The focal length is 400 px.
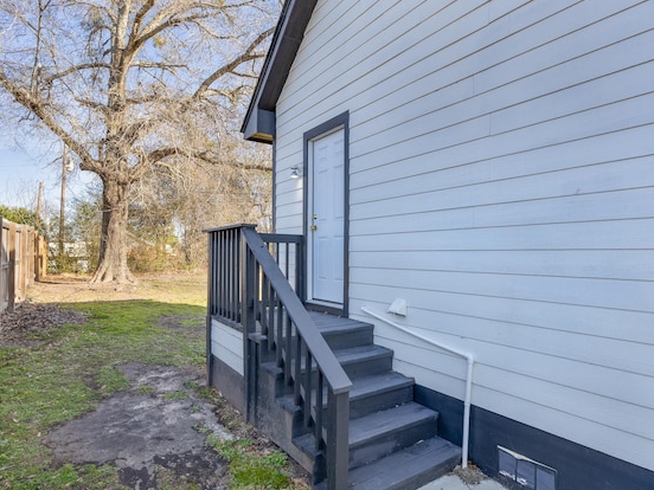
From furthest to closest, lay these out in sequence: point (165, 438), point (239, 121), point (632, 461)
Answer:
point (239, 121)
point (165, 438)
point (632, 461)

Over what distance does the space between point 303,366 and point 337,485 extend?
3.10ft

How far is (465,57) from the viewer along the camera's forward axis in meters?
2.76

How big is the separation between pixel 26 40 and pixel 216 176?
202 inches

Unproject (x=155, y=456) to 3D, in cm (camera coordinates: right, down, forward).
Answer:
(-115, 142, 273)

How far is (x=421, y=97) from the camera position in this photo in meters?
3.09

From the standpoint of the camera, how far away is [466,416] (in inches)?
103

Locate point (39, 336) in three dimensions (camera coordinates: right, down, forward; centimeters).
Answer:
(-401, 129, 575)

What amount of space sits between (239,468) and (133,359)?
297cm

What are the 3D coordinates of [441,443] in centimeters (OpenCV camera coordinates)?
(78, 134, 270)

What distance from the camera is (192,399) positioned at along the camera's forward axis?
148 inches

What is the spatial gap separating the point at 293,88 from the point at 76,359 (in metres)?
4.13

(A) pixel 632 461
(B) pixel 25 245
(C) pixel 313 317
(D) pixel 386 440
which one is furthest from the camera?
(B) pixel 25 245

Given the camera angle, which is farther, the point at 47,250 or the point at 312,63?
the point at 47,250

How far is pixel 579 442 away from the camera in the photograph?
6.78ft

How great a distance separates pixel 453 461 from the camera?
2.54m

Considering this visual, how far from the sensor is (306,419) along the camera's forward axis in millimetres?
2456

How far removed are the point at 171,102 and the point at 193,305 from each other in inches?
196

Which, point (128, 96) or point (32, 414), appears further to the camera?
point (128, 96)

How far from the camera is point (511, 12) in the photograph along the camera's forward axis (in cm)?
249

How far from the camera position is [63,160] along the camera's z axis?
1004cm

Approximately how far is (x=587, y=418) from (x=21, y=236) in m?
10.0
